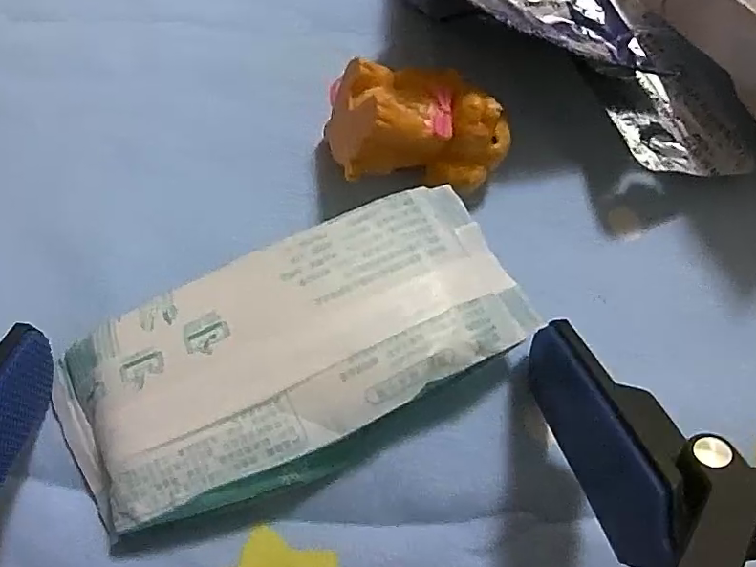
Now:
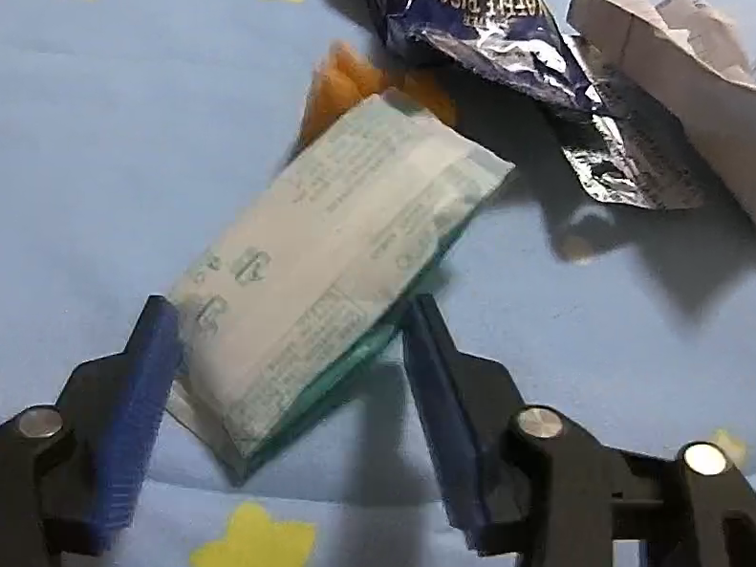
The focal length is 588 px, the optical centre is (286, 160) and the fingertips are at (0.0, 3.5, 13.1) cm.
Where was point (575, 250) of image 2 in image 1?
[622, 223]
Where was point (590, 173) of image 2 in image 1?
[638, 137]
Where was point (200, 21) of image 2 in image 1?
out of view
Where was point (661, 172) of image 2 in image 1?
[710, 133]
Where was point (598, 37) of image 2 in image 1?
out of view
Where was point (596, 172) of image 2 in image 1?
[645, 136]
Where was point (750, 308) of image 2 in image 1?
out of view
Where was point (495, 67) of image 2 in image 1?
[528, 18]
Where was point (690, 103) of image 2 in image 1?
[737, 55]
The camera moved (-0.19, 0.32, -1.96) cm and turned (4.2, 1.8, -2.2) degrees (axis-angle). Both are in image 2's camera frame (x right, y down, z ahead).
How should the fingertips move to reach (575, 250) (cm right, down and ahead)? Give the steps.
In image 1: (622, 223)
Lens distortion: significant, but it mostly cancels in the depth
Corrected for the turn = (622, 223) rotated by (-4.2, -1.8, 2.2) degrees = (598, 278)
Shift in y = 278 − 250 = 28 px
Pixels from centre = 278 − 160 = 118 px
Depth = (focal length × move down − pixels from centre × move ahead) / shift = (588 × 0.32 − 118 × (-1.96)) / 28 = (188.16 − (-231.28)) / 28 = 419.44 / 28 = 15.0 cm
Right of the camera ≈ 8.1 cm
Down from the camera ≈ 2.5 cm
From the fingertips = (right, down, depth) − fingertips = (8.1, 2.5, 15.0) − (0.0, 3.5, 13.1) = (8.1, -1.0, 1.9) cm
Between the fingers? no
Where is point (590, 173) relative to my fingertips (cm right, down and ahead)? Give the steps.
In image 1: (638, 137)
Lens distortion: too large to triangulate
Depth by eye ≈ 15.0 cm
Right of the camera ≈ 8.6 cm
Down from the camera ≈ 0.4 cm
From the fingertips = (right, down, depth) − fingertips = (8.6, 0.4, 15.0) − (0.0, 3.5, 13.1) = (8.6, -3.1, 1.9) cm
Between the fingers? no
